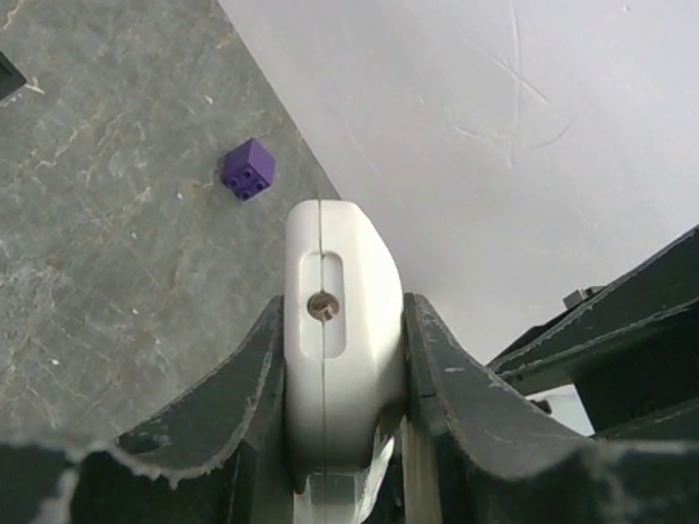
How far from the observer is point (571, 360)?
199mm

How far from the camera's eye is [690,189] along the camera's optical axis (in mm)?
723

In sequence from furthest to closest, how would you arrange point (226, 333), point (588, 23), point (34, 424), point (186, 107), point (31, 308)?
point (588, 23)
point (186, 107)
point (226, 333)
point (31, 308)
point (34, 424)

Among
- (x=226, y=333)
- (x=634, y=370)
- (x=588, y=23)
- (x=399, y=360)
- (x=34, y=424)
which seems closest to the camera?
(x=399, y=360)

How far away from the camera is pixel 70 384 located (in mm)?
359

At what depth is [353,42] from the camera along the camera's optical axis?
0.748m

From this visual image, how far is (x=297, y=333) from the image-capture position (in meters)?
0.109

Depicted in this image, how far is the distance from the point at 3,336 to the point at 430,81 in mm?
542

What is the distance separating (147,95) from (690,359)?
45.7 centimetres

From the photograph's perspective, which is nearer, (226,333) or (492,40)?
(226,333)

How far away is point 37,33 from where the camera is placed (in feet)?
1.486

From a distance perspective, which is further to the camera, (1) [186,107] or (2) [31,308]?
(1) [186,107]

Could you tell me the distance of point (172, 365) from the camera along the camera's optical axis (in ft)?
1.410

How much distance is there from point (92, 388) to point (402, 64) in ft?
1.695

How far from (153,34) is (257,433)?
570 mm

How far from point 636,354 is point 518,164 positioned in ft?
1.866

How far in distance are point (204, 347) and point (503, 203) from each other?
0.440 meters

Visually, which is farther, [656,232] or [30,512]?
[656,232]

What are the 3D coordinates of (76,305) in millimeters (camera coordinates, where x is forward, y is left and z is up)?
(385, 156, -24)

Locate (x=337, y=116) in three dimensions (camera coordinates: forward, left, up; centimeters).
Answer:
(78.5, 1.4, 17.3)

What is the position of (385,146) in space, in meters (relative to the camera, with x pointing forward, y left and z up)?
(0.785, -0.043, 0.138)

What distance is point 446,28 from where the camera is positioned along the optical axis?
0.719 metres

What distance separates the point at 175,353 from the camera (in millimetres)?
436
